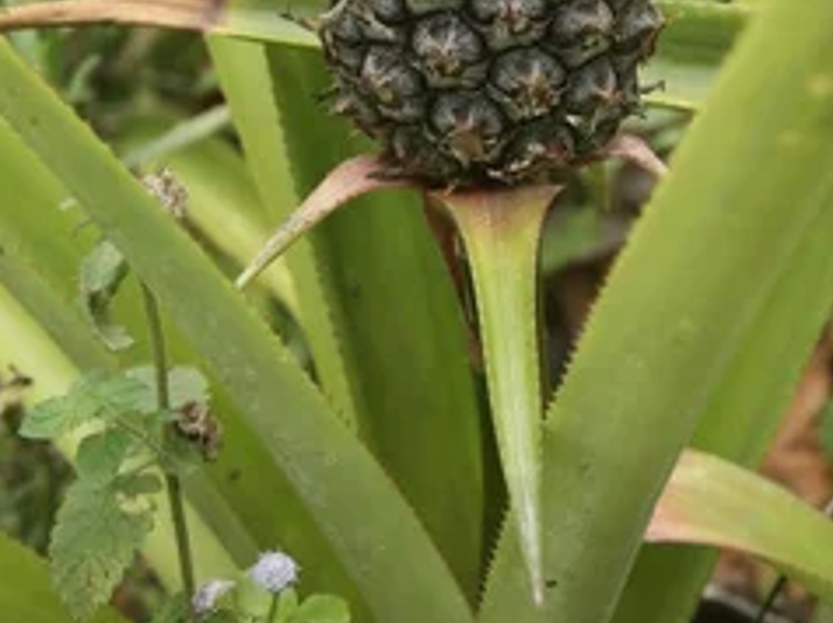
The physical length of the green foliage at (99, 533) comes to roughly 4 cm.
